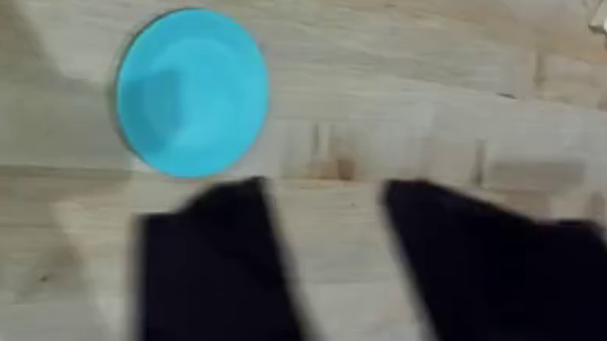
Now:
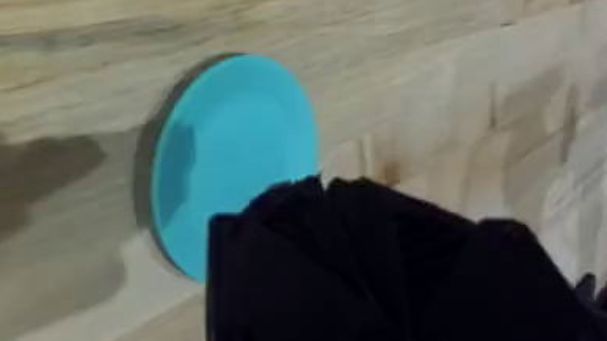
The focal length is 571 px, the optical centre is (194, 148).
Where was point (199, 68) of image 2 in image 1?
[178, 9]
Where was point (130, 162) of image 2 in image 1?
[112, 52]
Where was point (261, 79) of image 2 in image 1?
[227, 35]
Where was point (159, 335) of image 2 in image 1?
[101, 184]
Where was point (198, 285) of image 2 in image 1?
[142, 165]
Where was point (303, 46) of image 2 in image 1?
[275, 30]
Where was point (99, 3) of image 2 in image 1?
out of view
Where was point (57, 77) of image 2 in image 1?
out of view
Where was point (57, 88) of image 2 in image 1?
out of view
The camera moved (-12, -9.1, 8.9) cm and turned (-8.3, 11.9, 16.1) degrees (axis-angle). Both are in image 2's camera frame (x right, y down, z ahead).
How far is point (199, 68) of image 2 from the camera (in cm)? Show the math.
Match in image 1: (178, 9)
Lens distortion: small
Corrected for the turn = (178, 9) rotated by (8.3, -11.9, -16.1) degrees = (0, -60)
Shift in x = 0 - 199 = -199 px
Pixels from centre = 0 - 194 = -194 px
Depth = (focal length · move right - pixels from centre · move ahead) / shift = (571 · (-12) - (-194) · 8.9) / (-199) = (-6852 - (-1726.6)) / (-199) = -5125.4 / (-199) = 25.8 cm
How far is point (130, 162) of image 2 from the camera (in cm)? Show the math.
Match in image 1: (112, 52)
Lens distortion: small
Corrected for the turn = (112, 52) rotated by (8.3, -11.9, -16.1) degrees = (-57, 4)
Shift in x = -57 - 130 = -187 px
Pixels from centre = -57 - 194 = -251 px
Depth = (focal length · move right - pixels from centre · move ahead) / shift = (571 · (-12) - (-251) · 8.9) / (-187) = (-6852 - (-2233.9)) / (-187) = -4618.1 / (-187) = 24.7 cm
